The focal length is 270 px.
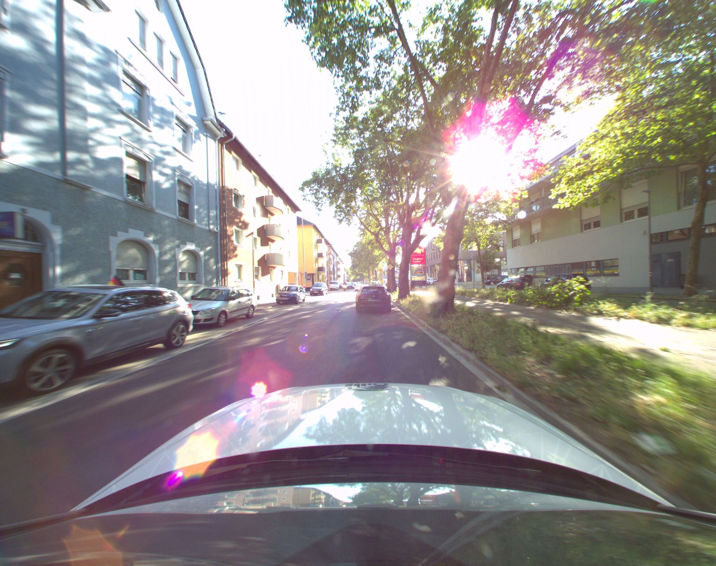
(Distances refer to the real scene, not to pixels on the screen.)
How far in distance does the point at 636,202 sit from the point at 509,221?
1742 centimetres

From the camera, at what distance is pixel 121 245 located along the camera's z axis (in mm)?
10794

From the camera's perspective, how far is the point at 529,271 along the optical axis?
108ft

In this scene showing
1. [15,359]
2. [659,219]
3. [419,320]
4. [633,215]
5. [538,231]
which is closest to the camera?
[15,359]

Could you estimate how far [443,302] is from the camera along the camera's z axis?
9382 millimetres

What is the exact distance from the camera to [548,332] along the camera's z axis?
5.57 meters

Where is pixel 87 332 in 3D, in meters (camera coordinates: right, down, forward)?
(-4.84, 0.90, 4.72)

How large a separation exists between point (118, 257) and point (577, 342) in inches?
584

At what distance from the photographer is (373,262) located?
64575 millimetres

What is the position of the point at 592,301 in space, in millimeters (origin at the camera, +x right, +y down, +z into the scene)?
(7650, 671, 8913)

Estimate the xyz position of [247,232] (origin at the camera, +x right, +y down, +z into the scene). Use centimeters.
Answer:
(-936, -395, 2172)

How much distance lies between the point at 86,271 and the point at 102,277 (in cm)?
61

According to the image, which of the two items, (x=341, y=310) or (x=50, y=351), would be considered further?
(x=341, y=310)

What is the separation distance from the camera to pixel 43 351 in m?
4.10

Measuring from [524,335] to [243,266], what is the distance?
20121mm

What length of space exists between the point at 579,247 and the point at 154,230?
1290 inches

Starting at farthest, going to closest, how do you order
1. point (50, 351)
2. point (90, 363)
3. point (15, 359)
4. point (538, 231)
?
point (538, 231) → point (90, 363) → point (50, 351) → point (15, 359)

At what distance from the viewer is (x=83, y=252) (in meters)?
9.10

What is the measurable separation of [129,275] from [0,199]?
14.6 feet

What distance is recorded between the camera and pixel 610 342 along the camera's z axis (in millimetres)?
4861

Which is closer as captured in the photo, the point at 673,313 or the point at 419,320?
the point at 673,313

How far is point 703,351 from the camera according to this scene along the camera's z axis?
4045 millimetres

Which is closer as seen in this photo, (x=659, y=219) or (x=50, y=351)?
(x=50, y=351)
